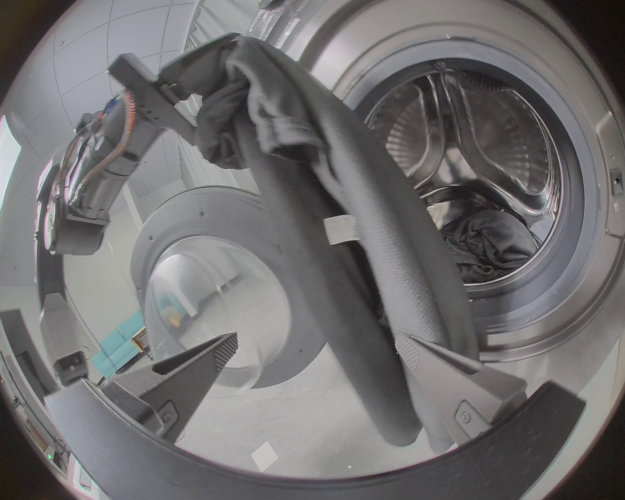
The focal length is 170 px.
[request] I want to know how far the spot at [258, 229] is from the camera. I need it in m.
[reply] Approximately 0.259 meters.
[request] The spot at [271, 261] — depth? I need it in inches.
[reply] Approximately 10.6 inches.
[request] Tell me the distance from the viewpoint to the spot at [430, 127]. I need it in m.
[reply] Approximately 0.273 meters.
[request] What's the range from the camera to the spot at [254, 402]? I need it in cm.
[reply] Approximately 54.6 centimeters.
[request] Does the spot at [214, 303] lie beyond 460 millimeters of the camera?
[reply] No.
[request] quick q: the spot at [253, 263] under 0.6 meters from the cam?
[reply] Yes.
